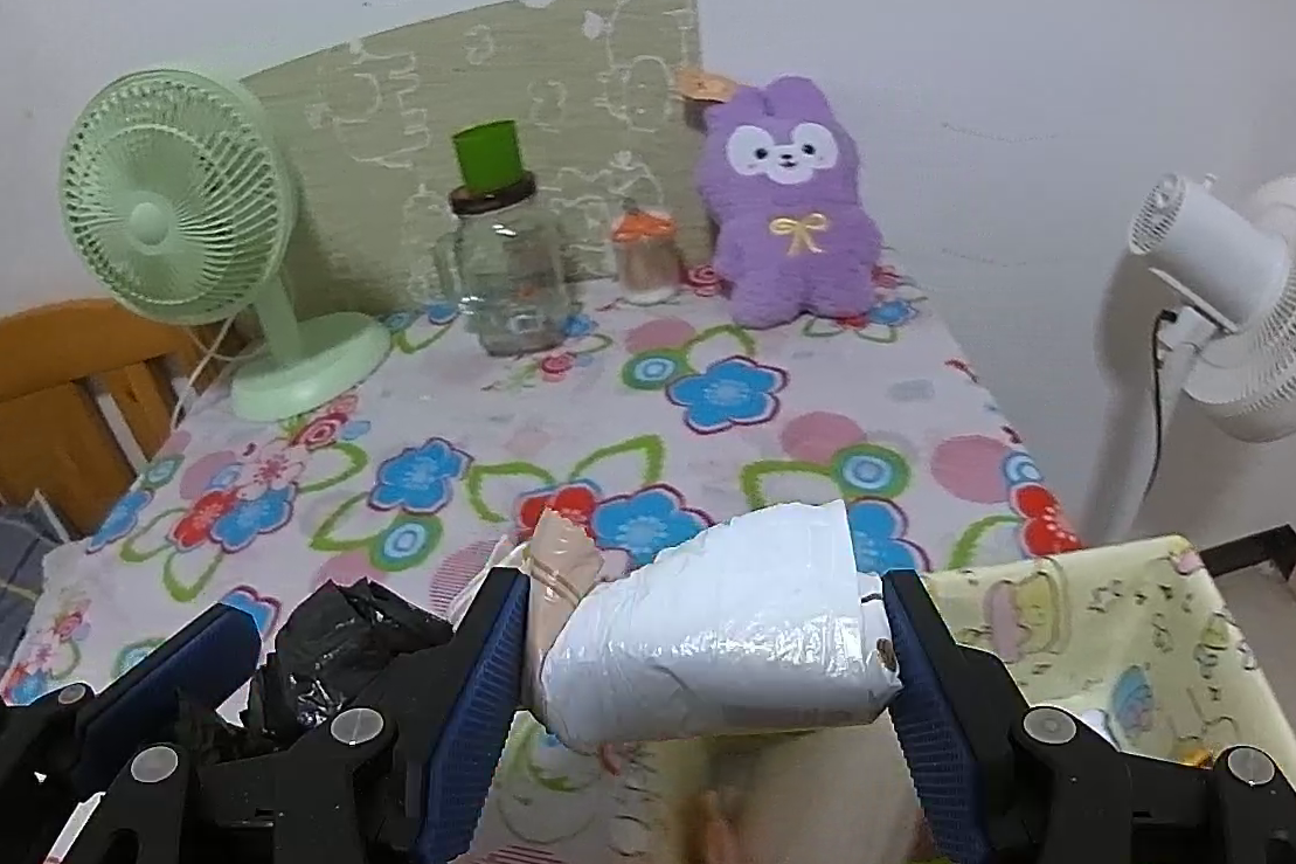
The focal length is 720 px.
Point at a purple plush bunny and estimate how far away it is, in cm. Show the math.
Position in the image: (776, 173)
Edge pixels: (715, 218), (856, 188)
Size in pixels = √((856 - 715)² + (218 - 188)²) = 144 px
Physical size ≈ 12.0 cm
Distance from the camera = focal length · physical size / size in pixels = 720 · 12.0 / 144 = 60.0 cm
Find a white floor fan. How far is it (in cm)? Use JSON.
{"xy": [1282, 284], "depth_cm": 51.0}
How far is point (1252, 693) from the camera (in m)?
0.158
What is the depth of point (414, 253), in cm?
68.0
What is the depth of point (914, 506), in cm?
38.7
